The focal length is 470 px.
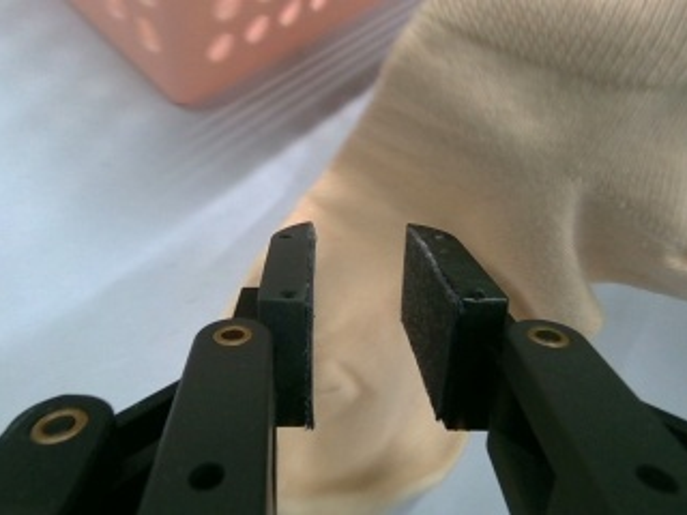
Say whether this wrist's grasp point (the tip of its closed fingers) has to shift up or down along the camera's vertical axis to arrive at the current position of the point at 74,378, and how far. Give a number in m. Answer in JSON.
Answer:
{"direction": "down", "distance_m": 0.027}

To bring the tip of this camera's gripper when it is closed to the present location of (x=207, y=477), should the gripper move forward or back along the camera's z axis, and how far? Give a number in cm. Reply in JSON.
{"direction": "back", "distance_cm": 6.5}

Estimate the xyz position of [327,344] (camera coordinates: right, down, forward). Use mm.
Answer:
(-4, 23, 124)

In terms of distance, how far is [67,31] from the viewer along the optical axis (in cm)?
14.7

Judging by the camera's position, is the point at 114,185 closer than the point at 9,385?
No

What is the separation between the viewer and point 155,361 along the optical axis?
116 millimetres

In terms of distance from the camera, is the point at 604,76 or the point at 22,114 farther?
the point at 22,114

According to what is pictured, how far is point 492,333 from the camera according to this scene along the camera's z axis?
0.074m

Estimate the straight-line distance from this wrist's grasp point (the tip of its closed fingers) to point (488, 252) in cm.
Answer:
3.0

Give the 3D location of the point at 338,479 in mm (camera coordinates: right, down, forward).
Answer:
(-1, 55, 116)

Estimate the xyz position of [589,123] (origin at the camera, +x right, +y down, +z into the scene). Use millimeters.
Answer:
(45, -25, 88)

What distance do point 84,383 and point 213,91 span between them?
97mm

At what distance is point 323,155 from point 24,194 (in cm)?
9.1

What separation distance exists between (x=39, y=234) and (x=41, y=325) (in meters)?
0.025

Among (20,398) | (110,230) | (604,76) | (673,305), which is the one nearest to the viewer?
(604,76)

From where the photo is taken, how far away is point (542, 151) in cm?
9.4

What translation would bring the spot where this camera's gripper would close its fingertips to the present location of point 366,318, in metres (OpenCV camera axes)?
(0.003, 0.015, 0.017)

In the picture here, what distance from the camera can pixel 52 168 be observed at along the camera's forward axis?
0.127m

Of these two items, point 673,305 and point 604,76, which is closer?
point 604,76

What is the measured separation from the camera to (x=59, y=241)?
4.71 inches

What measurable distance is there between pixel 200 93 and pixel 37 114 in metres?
0.048

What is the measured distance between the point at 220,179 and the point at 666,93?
111 millimetres

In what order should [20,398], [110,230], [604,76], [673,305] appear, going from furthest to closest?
1. [673,305]
2. [110,230]
3. [20,398]
4. [604,76]

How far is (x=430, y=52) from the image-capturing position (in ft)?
0.312

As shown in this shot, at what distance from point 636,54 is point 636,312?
0.420 ft

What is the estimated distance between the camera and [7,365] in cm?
10.5

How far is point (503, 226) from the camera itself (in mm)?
110
